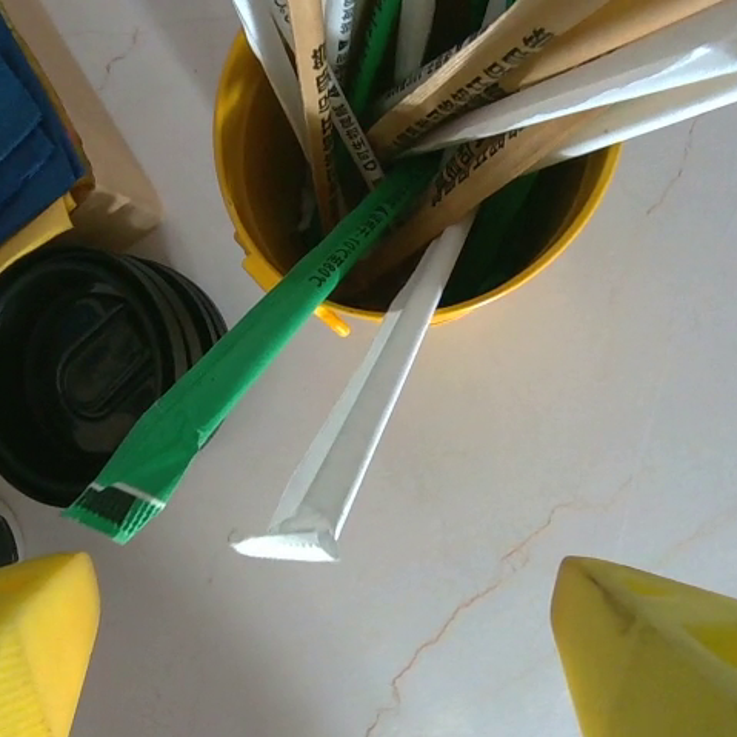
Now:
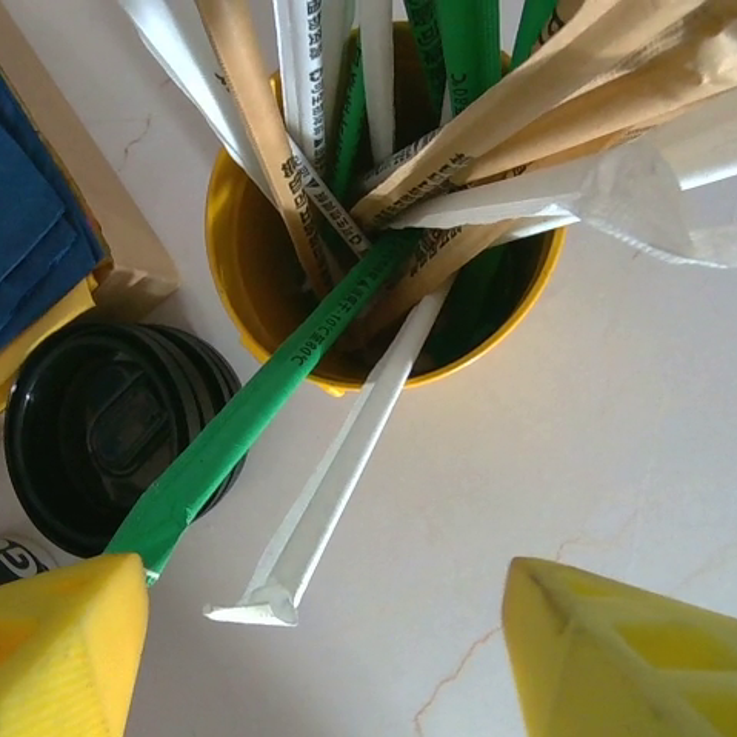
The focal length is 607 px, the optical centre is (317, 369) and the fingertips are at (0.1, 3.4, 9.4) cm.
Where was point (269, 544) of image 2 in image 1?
[293, 476]
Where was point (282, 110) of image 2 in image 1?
out of view
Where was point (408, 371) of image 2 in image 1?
[438, 299]
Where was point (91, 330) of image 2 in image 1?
[68, 254]
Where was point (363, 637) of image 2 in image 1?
[344, 599]
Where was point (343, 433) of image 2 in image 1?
[372, 357]
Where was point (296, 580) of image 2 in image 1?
[337, 509]
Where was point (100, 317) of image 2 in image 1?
[79, 242]
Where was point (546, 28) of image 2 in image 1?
out of view
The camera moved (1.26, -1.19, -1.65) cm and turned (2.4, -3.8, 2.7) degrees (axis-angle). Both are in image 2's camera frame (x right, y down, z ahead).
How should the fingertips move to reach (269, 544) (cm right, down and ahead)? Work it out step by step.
In image 1: (293, 476)
Lens distortion: small
Without the rotation = (293, 476) rotated by (-2.4, 3.8, -2.7) degrees = (339, 502)
Parallax in x = 339 - 269 = 70 px
Pixels from centre = 339 - 317 = 22 px
Depth = (focal length * move right - pixels from centre * move ahead) / parallax = (607 * 1.26 - 22 * (-1.65)) / 70 = (764.82 - (-36.3)) / 70 = 801.12 / 70 = 11.4 cm
Right of the camera = (x - centre x) * depth / focal length = (269 - 317) * 11.4 / 607 = -0.9 cm
Down from the camera = (y - centre y) * depth / focal length = (544 - 369) * 11.4 / 607 = 3.3 cm
Offset = (right, down, depth) - fingertips = (-0.9, 3.3, 11.4) - (0.1, 3.4, 9.4) = (-1.0, -0.1, 2.0) cm
Would the fingertips close on that exact spot? no
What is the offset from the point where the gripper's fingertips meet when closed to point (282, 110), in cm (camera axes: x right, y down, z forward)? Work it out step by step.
In image 1: out of view, so can't triangulate
Estimated depth: about 15.7 cm
Right of the camera = (x - centre x) * depth / focal length = (282 - 317) * 15.7 / 607 = -0.9 cm
Down from the camera = (y - centre y) * depth / focal length = (110 - 369) * 15.7 / 607 = -6.7 cm
Offset = (right, down, depth) - fingertips = (-0.9, -6.7, 15.7) - (0.1, 3.4, 9.4) = (-1.0, -10.1, 6.3) cm
Would the fingertips close on that exact spot? no
